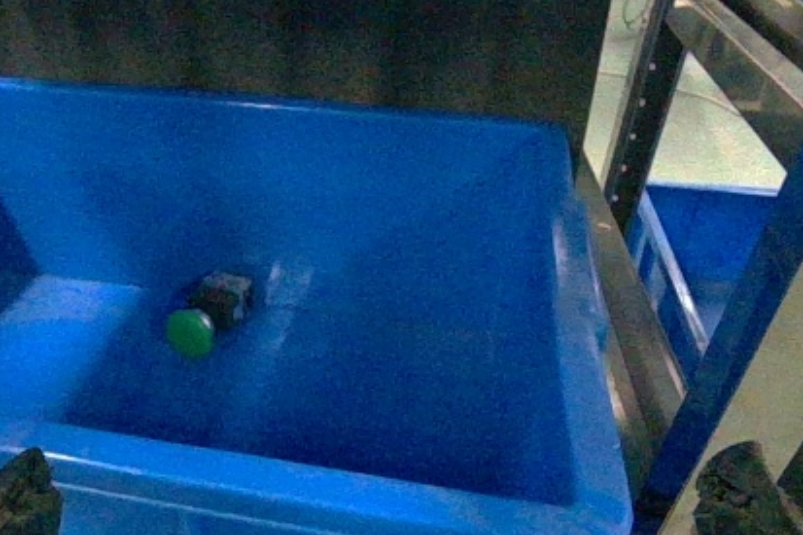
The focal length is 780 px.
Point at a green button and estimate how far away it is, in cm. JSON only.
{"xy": [193, 327], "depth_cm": 54.5}
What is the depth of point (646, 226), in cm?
108.2
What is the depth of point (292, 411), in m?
0.52
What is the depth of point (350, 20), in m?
0.51
